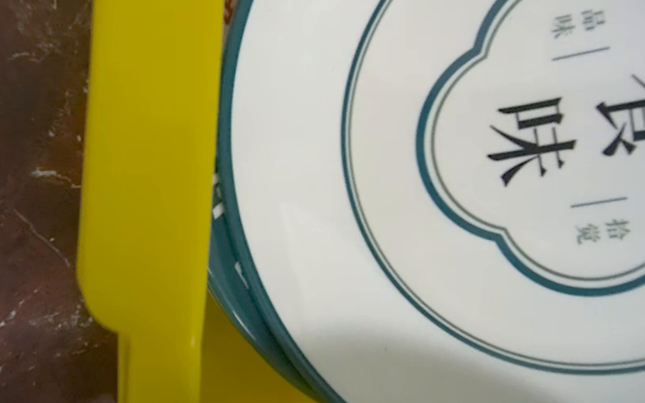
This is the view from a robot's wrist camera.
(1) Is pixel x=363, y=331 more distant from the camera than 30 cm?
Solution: No
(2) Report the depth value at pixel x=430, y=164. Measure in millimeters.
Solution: It's about 173 mm away.
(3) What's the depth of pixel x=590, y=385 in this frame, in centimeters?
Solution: Pixel x=590, y=385 sits about 18.3 cm away.
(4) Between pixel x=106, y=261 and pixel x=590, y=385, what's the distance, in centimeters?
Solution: Estimated: 15.6 cm.
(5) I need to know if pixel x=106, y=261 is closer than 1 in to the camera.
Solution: No
